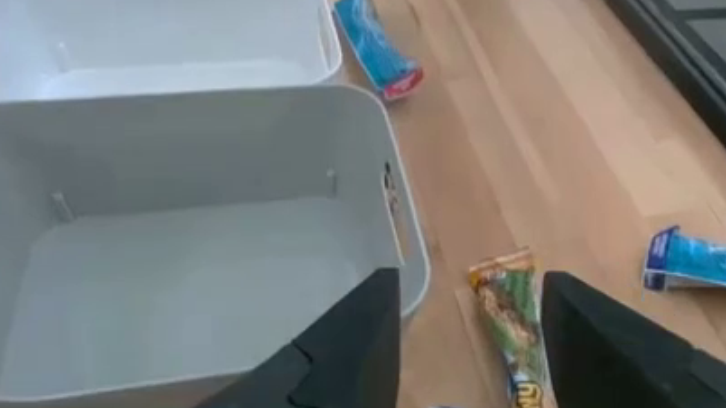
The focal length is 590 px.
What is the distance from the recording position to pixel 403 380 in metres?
0.29

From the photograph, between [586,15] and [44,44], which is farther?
[586,15]

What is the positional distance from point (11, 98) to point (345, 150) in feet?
0.69

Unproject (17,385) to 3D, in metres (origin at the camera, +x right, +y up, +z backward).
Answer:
(-0.154, -0.081, -0.271)

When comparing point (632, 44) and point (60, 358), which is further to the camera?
point (632, 44)

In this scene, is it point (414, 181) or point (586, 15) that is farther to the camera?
point (586, 15)

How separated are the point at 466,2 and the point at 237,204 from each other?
31.2cm

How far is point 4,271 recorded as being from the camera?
0.955 feet

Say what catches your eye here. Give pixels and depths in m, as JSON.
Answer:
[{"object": "green-brown bar", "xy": [513, 370], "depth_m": 0.278}, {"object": "grey tray", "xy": [145, 260], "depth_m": 0.323}]

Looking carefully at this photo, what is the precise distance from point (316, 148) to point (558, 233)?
16.0cm

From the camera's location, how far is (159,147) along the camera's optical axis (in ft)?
1.01

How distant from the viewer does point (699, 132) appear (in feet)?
1.41

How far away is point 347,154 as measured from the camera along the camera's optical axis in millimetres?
327

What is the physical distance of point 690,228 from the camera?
1.198 ft

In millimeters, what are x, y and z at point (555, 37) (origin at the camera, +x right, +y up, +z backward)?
(172, 149, -504)

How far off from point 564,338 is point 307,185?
271 millimetres

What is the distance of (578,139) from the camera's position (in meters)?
0.42

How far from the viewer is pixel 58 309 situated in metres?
0.30
